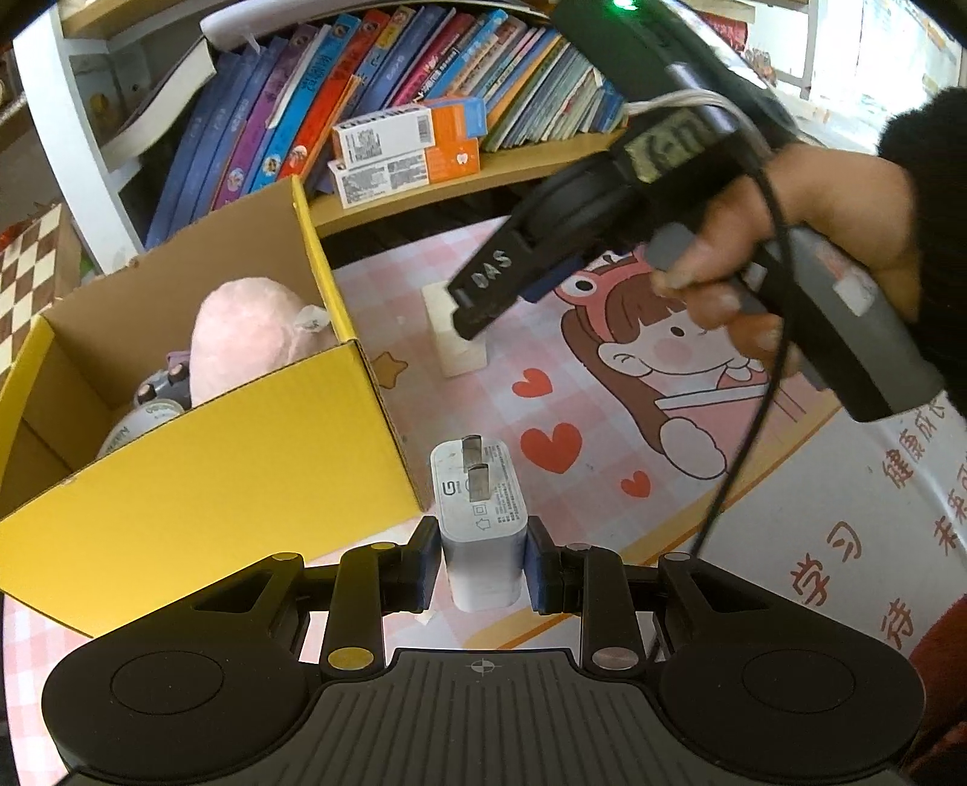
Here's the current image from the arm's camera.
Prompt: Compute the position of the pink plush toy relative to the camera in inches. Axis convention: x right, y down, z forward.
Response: [-4.2, -1.7, 7.4]

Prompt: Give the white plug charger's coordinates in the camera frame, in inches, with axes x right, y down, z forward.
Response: [0.0, 1.1, 5.1]

